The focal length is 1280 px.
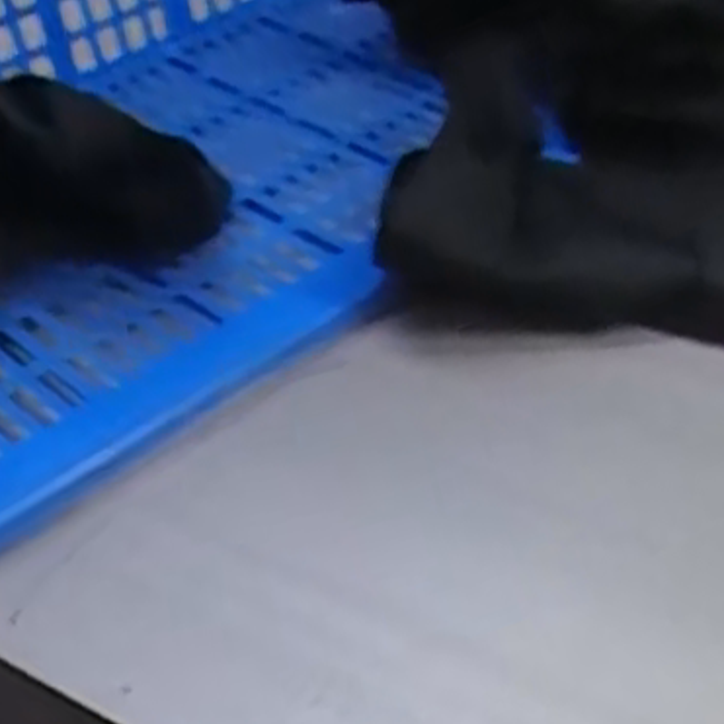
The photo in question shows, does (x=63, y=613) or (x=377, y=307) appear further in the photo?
(x=377, y=307)

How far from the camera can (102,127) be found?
2.006 ft

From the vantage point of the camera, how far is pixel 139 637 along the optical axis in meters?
0.510

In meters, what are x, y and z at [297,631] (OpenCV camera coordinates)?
(-0.025, 0.105, 0.504)

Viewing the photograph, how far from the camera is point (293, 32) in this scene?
87.3 cm

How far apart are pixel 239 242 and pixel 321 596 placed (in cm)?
23.6

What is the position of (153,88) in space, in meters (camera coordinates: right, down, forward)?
(-0.135, -0.177, 0.822)

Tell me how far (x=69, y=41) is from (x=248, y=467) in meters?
0.354

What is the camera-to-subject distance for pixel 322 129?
791 millimetres

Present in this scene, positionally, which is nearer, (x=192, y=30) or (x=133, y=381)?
(x=133, y=381)

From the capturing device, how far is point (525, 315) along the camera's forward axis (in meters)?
0.620

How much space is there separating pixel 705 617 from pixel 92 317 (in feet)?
1.092

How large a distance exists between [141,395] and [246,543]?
0.096m

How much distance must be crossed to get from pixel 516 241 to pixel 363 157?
16.3 centimetres

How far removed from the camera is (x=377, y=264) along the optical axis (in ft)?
2.071

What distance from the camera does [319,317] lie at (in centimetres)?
62.4

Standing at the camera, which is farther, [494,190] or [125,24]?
[125,24]

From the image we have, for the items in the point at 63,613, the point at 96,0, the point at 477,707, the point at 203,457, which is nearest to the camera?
the point at 477,707

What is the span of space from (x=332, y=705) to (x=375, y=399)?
166 mm

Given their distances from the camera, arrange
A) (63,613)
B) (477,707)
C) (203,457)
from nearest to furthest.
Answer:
(477,707)
(63,613)
(203,457)

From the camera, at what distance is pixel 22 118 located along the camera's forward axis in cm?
59.9

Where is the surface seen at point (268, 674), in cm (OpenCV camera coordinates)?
(-3.5, 11.7, 48.6)

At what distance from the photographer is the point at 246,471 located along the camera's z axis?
1.883 ft
